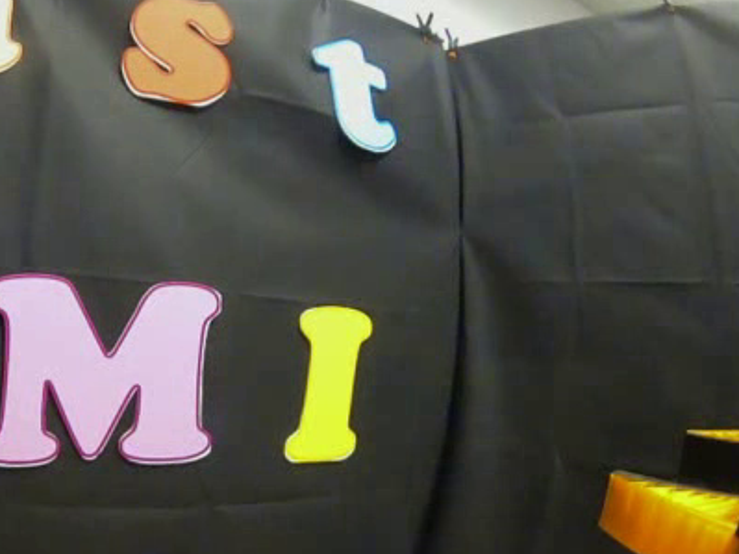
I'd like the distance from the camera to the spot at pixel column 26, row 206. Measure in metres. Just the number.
0.738
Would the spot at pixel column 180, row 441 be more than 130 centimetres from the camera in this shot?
no
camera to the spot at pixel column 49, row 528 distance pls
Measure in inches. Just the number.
27.1
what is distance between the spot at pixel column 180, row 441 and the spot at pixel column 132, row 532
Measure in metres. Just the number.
0.179
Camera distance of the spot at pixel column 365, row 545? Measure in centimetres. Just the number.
107.3
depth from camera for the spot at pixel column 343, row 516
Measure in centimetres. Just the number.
104.0
